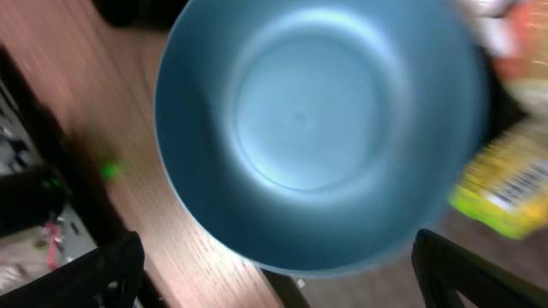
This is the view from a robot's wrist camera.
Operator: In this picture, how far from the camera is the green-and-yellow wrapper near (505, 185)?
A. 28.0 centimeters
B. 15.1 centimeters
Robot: B. 15.1 centimeters
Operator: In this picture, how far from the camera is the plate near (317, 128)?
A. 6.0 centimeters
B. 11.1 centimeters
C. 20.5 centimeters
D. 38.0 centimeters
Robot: C. 20.5 centimeters
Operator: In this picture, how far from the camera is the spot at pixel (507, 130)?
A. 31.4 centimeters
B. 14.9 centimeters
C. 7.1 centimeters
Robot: B. 14.9 centimeters
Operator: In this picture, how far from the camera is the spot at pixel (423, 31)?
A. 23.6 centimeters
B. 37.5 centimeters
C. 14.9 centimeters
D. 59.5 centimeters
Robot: C. 14.9 centimeters
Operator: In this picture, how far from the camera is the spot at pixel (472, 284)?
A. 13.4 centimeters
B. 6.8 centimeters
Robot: B. 6.8 centimeters
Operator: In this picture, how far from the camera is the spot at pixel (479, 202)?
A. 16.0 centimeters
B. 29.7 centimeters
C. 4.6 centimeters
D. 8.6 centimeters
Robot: A. 16.0 centimeters
